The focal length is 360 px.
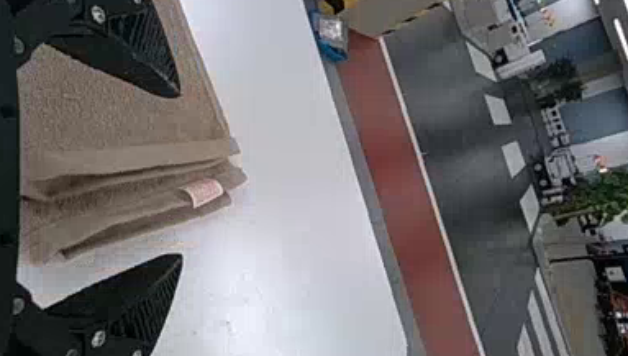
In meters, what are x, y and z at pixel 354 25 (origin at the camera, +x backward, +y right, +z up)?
(-2.458, 0.285, 1.062)

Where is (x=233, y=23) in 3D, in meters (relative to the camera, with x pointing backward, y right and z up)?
(-0.383, -0.087, 0.167)

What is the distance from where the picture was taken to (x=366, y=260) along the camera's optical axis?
0.463 metres

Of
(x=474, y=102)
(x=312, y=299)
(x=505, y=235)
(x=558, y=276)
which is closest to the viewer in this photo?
(x=312, y=299)

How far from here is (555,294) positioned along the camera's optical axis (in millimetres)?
5490

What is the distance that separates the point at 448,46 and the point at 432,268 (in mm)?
3492

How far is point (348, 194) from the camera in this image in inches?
18.37

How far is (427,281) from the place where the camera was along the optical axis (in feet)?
8.183

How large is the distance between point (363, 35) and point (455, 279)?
2088 mm

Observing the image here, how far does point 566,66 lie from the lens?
11.038 meters

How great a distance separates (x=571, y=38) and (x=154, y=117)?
13911mm

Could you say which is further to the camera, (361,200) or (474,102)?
(474,102)

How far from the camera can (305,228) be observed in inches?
15.42

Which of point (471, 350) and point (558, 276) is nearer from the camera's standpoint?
point (471, 350)

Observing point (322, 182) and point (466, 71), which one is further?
point (466, 71)

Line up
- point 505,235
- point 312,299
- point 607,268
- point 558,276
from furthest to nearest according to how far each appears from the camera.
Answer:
point 607,268 → point 558,276 → point 505,235 → point 312,299

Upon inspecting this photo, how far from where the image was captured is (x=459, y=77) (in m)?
4.858

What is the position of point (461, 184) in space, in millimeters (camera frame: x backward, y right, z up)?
(-3644, 1518, -68)

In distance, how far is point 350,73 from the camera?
245.7 cm

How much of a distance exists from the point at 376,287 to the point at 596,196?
8502mm

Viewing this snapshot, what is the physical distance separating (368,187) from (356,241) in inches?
70.81

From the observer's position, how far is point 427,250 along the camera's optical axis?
2628 millimetres

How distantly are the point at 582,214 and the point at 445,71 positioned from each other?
476.5cm
